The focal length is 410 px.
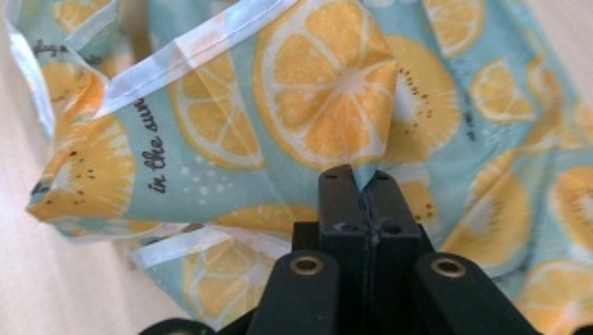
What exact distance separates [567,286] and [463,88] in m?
0.116

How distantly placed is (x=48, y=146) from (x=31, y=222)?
1.53 inches

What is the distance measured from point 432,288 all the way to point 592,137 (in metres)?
0.235

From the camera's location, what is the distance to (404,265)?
0.250ft

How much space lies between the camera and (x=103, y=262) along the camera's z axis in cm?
19.2

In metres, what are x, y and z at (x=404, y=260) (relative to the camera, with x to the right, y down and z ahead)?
(0.020, 0.017, 0.076)

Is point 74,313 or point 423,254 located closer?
point 423,254

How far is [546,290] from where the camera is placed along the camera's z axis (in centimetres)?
19.4

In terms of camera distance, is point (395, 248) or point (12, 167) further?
point (12, 167)

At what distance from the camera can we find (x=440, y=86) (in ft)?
0.730

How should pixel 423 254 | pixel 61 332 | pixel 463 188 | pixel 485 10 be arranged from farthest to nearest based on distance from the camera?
pixel 485 10
pixel 463 188
pixel 61 332
pixel 423 254

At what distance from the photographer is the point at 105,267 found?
192mm

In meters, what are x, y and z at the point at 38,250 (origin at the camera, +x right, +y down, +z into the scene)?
(-0.117, 0.038, 0.191)

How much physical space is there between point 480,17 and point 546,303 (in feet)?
0.553

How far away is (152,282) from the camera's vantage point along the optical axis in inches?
7.54

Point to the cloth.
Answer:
(328,74)

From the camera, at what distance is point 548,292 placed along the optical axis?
19.4 cm

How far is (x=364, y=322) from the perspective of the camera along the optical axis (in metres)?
0.080
